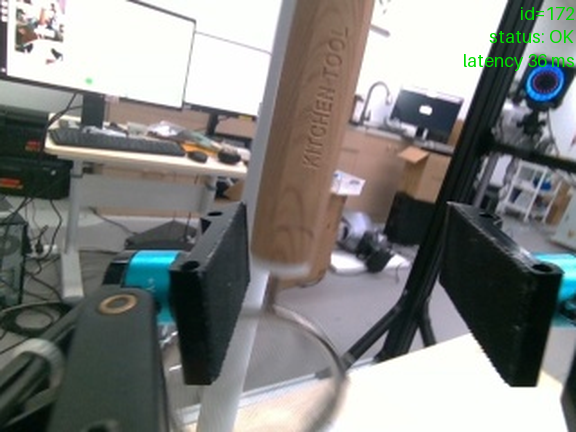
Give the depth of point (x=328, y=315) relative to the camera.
1.92 m.

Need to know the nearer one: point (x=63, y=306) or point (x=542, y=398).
Point (x=542, y=398).

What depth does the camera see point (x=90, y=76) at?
1.42 m.

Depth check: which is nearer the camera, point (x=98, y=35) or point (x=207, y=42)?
Point (x=98, y=35).

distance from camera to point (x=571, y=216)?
4.42 m.

